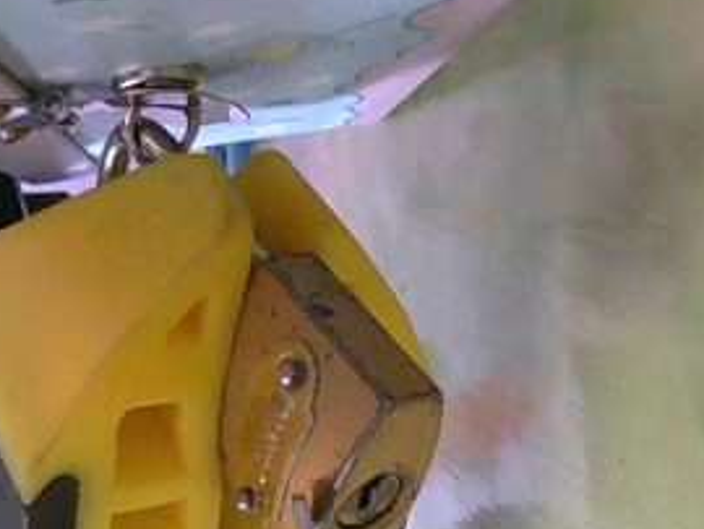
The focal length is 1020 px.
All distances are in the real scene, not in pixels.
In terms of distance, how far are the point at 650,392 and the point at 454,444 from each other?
0.083 m

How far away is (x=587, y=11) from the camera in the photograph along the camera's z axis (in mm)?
130

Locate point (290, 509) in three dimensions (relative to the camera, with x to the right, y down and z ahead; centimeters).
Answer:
(-0.7, 2.8, 11.4)

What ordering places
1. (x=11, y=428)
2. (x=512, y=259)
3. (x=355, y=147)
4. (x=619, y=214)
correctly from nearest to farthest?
(x=11, y=428) < (x=619, y=214) < (x=512, y=259) < (x=355, y=147)

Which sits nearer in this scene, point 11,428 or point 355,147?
point 11,428

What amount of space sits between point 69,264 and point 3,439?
2.0cm

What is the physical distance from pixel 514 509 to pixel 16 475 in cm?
10.0

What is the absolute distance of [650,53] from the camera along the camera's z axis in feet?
0.384

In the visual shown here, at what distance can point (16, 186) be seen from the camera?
198mm

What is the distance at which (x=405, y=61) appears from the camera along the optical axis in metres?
0.153

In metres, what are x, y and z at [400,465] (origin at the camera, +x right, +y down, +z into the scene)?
(0.005, 0.023, 0.113)

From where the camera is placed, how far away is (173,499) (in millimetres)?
116

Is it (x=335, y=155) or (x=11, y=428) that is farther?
(x=335, y=155)

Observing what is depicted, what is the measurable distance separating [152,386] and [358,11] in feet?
0.163

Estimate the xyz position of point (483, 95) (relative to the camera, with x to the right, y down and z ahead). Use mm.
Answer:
(21, -27, 166)

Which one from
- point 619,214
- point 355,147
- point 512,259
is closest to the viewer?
point 619,214

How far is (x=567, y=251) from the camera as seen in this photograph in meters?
0.145

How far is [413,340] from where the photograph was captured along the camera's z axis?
0.127 metres

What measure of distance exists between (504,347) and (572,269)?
33mm

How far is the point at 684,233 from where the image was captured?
11.5cm

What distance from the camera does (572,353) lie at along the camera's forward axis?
147 mm

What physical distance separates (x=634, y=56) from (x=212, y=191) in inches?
2.02
